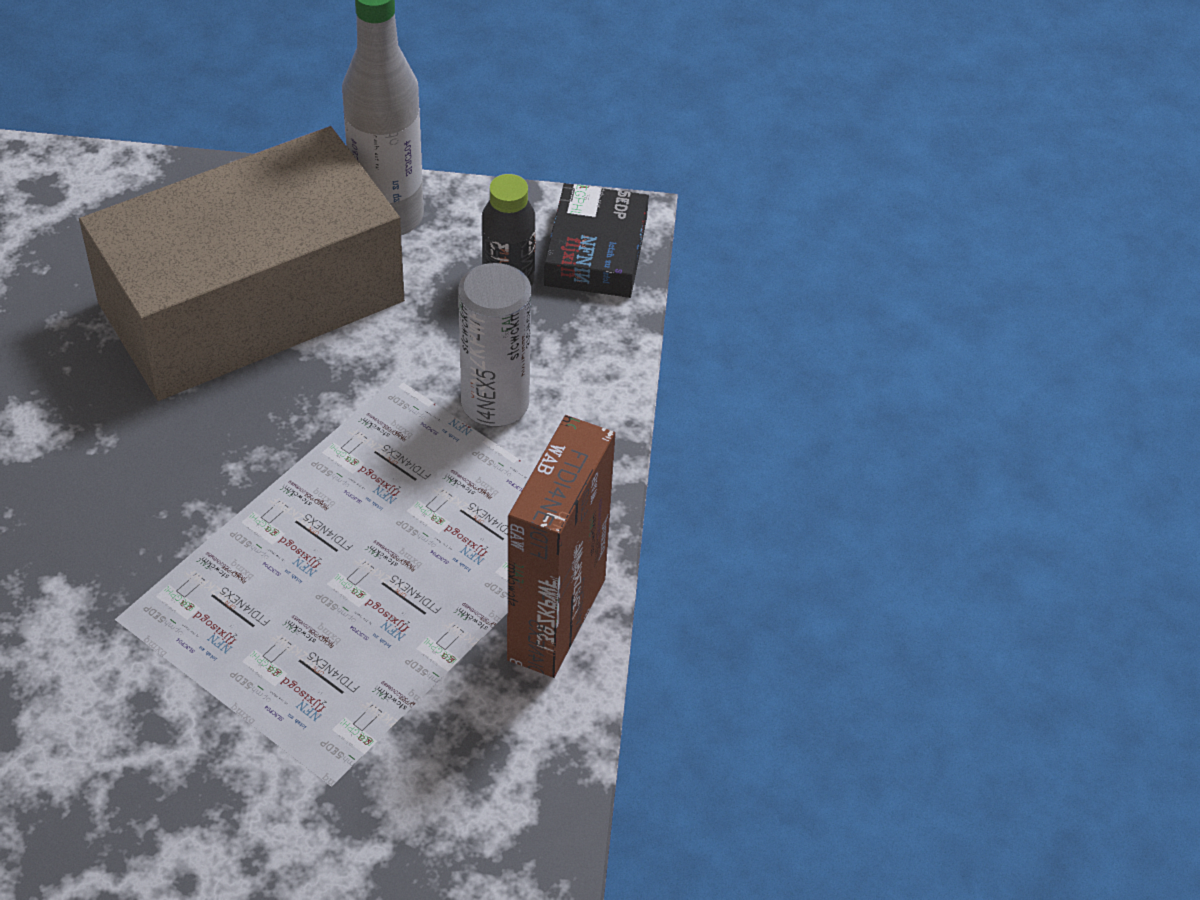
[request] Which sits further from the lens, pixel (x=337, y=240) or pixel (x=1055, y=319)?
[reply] pixel (x=1055, y=319)
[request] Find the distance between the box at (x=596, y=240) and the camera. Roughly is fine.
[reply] 1.7 m
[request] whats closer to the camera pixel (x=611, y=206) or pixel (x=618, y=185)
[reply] pixel (x=611, y=206)
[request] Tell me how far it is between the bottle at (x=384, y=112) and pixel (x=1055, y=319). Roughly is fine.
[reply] 1.5 m
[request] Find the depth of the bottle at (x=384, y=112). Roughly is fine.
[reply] 1.6 m
